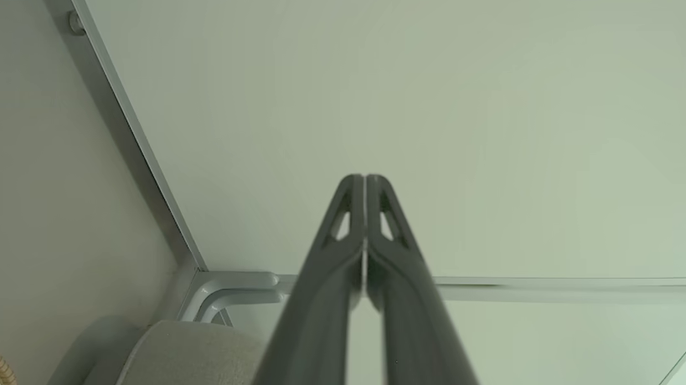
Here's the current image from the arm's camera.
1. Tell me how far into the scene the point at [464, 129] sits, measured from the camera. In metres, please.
Approximately 0.609 metres.
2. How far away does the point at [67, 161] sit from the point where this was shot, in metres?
Approximately 0.616 metres.
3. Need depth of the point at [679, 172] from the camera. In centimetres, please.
Approximately 60.0 centimetres.
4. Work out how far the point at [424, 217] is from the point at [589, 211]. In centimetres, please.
Approximately 27.7 centimetres.
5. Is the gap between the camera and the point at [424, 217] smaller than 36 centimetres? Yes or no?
No.
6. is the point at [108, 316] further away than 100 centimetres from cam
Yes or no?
No.
